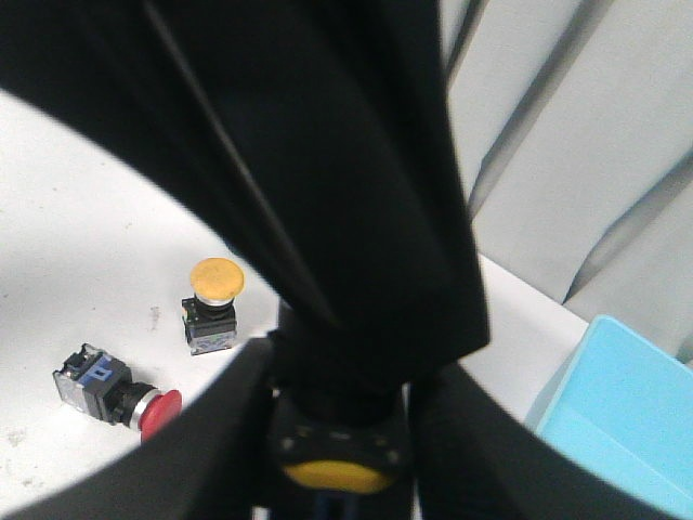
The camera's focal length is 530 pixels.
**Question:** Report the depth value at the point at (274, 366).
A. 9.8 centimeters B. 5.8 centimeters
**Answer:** A.

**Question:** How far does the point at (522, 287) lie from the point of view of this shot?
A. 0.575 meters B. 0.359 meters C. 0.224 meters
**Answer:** A.

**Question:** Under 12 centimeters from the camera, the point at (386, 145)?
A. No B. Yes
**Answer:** B.

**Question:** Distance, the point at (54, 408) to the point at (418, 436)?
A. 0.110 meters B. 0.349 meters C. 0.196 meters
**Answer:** B.

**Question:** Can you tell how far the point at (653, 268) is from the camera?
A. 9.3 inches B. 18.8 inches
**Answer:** B.

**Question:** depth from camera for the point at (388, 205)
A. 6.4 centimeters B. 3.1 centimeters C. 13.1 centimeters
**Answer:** A.

